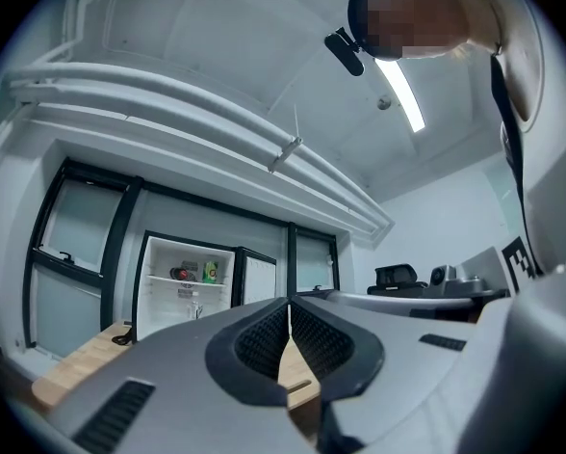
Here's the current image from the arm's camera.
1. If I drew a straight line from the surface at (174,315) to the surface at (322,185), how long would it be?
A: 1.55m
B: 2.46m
A: 1.55m
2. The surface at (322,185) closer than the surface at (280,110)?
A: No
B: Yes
B: Yes
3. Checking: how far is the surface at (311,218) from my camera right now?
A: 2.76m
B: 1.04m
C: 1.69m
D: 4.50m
C: 1.69m
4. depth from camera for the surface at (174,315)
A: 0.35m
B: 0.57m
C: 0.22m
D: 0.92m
B: 0.57m
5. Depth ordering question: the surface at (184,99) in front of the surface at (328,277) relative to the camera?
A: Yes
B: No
A: Yes
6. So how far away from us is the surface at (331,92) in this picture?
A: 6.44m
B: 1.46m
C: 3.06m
B: 1.46m
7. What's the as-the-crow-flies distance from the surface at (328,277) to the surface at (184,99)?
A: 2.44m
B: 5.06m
A: 2.44m
